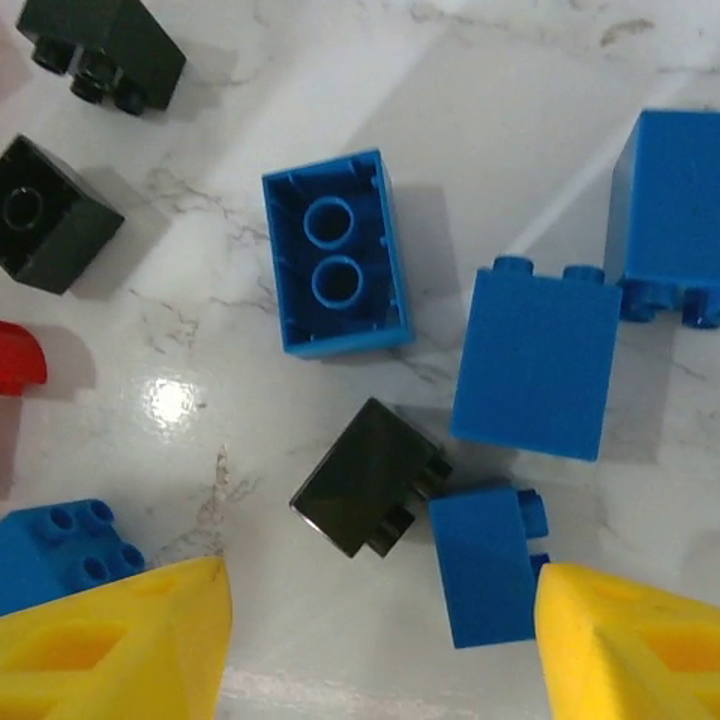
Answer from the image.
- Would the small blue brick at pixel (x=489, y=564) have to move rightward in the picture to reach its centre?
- No
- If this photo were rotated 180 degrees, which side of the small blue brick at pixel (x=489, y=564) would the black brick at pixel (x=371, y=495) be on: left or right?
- Right
